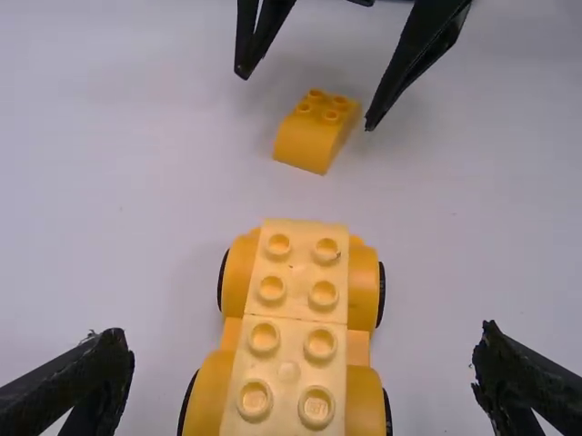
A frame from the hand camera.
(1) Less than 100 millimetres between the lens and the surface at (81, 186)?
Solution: no
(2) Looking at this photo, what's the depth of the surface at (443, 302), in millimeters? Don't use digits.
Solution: one hundred fifty-three millimetres
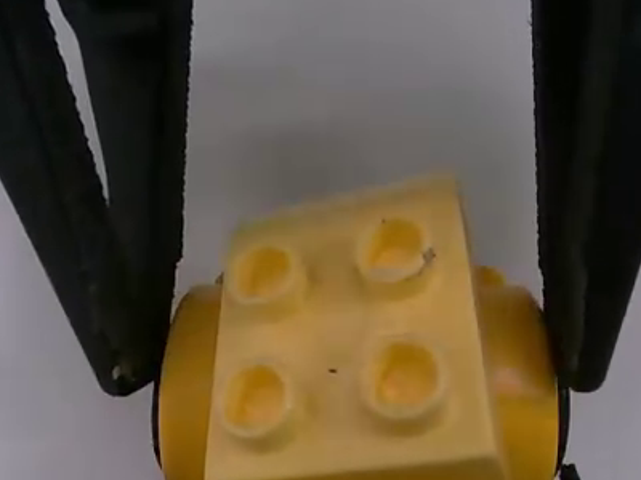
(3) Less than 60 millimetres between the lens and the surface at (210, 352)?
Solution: no
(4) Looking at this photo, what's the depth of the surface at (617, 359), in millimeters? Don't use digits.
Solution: one hundred eighteen millimetres
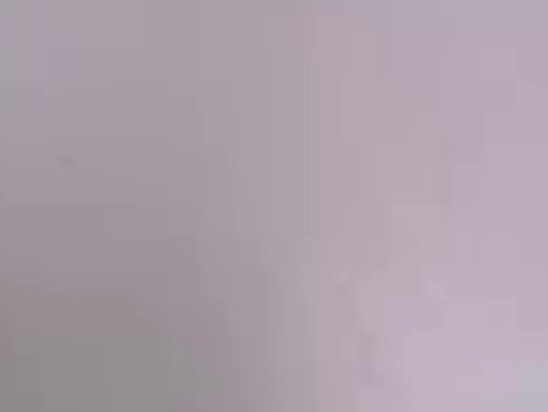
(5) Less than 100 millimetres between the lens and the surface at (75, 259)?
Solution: no
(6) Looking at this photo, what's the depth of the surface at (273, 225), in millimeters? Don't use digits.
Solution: two hundred eighty-three millimetres
